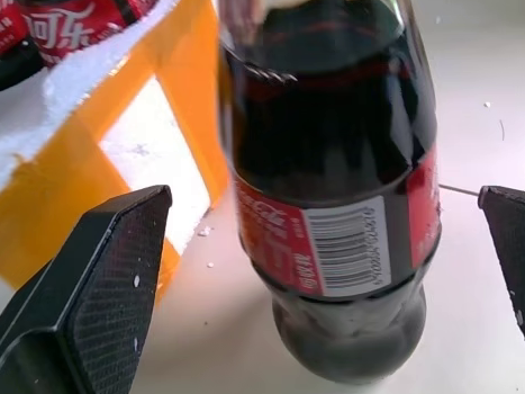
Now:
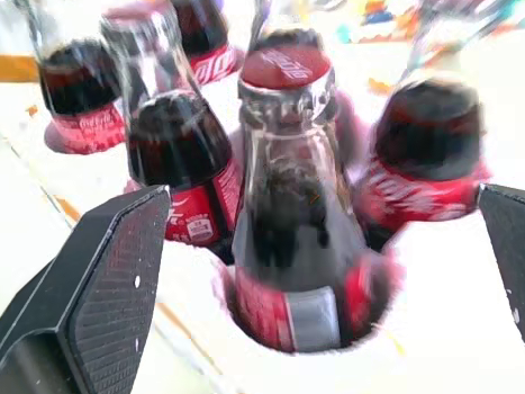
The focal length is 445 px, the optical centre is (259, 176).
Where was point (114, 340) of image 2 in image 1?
on the gripper
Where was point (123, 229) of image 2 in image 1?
on the gripper
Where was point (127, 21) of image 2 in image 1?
out of view
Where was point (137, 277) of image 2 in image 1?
on the gripper
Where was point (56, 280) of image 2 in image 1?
on the gripper
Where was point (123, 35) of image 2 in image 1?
out of view
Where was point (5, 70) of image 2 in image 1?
out of view
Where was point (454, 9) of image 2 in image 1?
out of view
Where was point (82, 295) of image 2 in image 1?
on the gripper
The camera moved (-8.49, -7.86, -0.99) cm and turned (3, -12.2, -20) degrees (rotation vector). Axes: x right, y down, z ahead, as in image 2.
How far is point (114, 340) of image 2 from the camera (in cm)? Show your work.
Same point in image 1: it moves with the camera, so can't triangulate
Depth by eye ~ 6.9 cm
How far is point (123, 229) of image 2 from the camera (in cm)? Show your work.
Same point in image 1: it moves with the camera, so can't triangulate
Depth by eye ~ 7.3 cm
